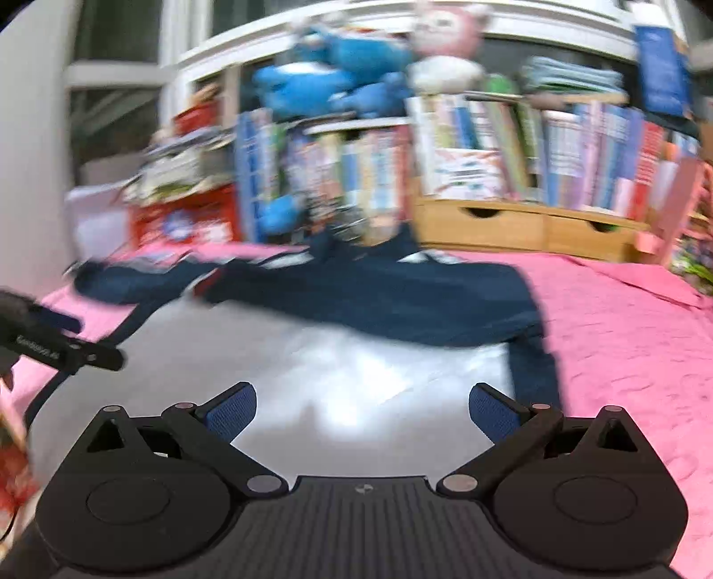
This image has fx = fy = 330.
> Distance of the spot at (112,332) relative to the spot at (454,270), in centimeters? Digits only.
43.6
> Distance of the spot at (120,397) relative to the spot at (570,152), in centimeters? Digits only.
72.0
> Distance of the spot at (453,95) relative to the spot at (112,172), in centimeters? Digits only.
84.5
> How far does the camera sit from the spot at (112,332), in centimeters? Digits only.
32.1
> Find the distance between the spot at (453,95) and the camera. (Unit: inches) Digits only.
21.1
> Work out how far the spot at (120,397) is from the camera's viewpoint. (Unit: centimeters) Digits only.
21.4
